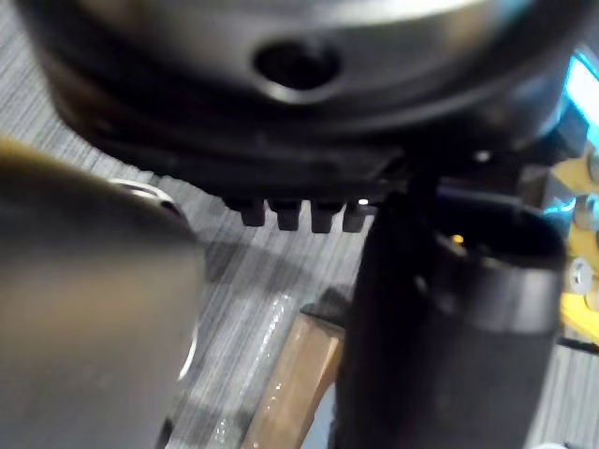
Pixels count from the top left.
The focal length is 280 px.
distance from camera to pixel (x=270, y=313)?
64.7 centimeters or so.

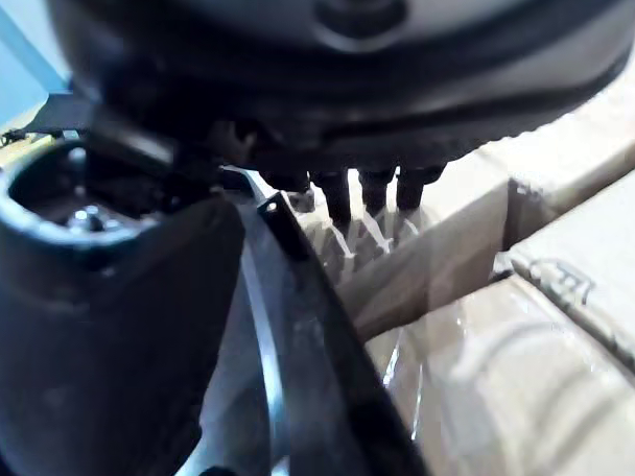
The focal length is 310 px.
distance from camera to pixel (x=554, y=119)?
6.1 centimeters or so.

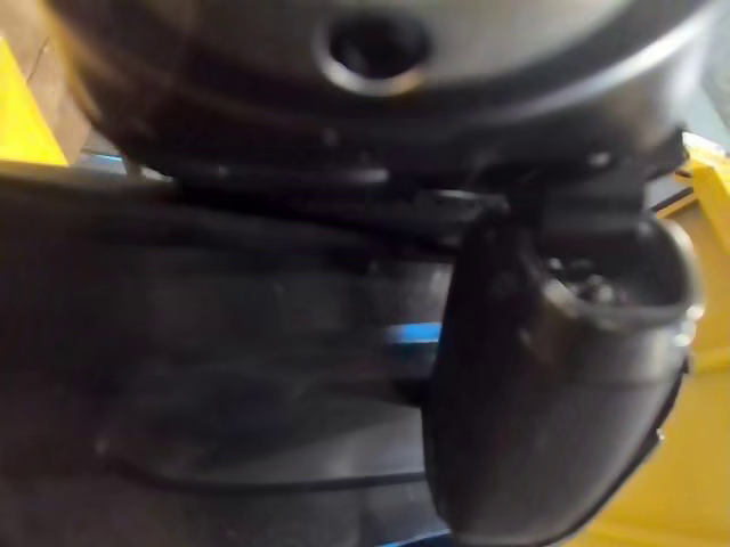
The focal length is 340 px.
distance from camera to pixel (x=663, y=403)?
4.2 centimeters or so.

